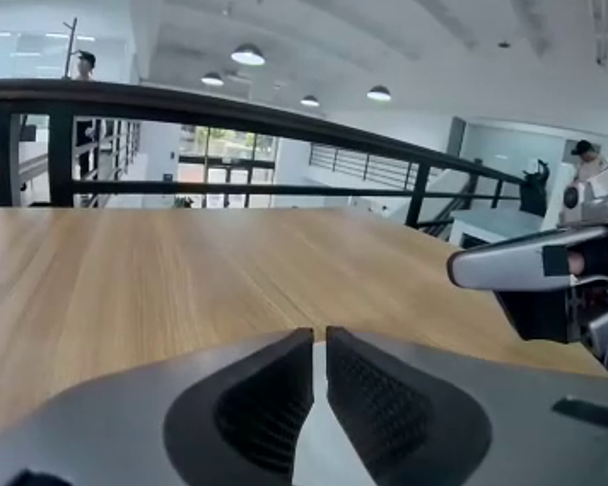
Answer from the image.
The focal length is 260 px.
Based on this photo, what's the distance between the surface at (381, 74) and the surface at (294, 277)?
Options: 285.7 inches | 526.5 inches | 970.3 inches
285.7 inches
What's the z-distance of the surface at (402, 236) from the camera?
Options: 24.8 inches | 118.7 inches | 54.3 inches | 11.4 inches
24.8 inches
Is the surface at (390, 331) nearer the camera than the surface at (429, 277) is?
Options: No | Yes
Yes
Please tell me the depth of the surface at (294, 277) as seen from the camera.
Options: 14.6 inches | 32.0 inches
14.6 inches
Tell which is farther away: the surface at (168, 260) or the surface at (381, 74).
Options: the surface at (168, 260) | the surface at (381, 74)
the surface at (381, 74)
